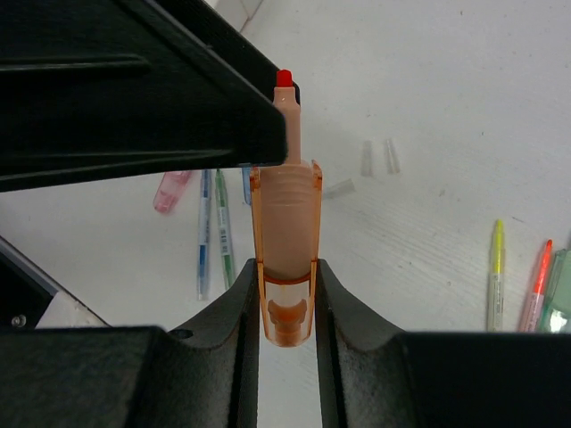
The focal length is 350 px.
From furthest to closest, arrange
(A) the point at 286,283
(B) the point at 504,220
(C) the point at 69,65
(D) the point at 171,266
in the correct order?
(D) the point at 171,266, (B) the point at 504,220, (A) the point at 286,283, (C) the point at 69,65

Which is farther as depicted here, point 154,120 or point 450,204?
point 450,204

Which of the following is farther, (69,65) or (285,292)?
(285,292)

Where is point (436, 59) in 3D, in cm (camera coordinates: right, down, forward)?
(13.9, -15.5, 33.6)

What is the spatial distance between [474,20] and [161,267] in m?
0.392

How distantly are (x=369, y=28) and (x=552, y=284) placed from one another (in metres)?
0.290

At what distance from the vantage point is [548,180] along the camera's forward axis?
0.946 feet

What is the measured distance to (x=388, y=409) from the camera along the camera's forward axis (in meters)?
0.047

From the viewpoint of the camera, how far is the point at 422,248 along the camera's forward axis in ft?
0.984

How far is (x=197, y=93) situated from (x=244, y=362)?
2.51 inches

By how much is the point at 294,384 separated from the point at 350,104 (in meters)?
0.265

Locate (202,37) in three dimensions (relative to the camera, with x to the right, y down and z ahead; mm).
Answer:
(-36, -73, 139)

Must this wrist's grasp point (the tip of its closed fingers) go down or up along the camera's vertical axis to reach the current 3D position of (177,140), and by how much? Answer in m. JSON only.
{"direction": "up", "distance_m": 0.036}

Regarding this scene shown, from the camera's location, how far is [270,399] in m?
0.301

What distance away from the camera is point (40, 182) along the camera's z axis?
79 mm

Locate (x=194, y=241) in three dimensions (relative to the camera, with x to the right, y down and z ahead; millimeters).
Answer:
(-99, 22, 352)

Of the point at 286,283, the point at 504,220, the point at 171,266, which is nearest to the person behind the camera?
the point at 286,283

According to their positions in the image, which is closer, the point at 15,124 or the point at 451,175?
the point at 15,124

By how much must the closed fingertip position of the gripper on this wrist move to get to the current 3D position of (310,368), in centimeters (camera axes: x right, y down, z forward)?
(1.7, 11.0, 15.0)

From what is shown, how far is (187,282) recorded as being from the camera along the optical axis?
34.4cm

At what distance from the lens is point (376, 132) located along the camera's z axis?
0.333 meters

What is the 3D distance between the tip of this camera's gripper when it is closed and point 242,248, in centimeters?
19.5

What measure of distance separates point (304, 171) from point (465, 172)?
236 millimetres

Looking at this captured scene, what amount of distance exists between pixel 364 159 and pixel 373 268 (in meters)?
0.103

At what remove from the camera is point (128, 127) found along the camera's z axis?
7.8 cm

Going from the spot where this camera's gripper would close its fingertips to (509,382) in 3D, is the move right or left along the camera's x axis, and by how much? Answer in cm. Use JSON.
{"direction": "right", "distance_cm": 2.1}

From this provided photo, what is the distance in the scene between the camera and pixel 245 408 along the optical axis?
0.088m
